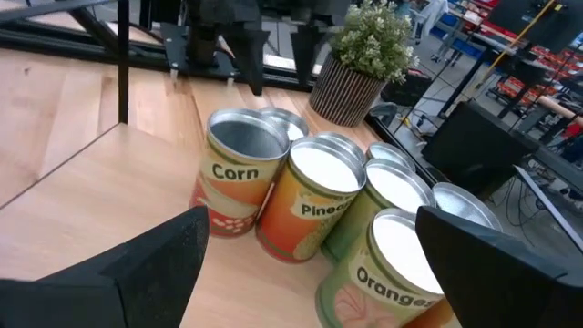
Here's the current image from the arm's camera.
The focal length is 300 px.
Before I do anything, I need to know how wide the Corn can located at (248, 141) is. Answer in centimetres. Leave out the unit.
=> 5.7
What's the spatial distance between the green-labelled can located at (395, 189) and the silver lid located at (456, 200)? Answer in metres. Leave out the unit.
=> 0.076
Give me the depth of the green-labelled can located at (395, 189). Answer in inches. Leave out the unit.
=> 9.9
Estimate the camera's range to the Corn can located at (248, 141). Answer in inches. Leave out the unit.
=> 9.1
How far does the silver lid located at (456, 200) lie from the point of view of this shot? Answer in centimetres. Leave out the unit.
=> 28.0
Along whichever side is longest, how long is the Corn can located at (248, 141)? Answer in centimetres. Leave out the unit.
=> 11.5
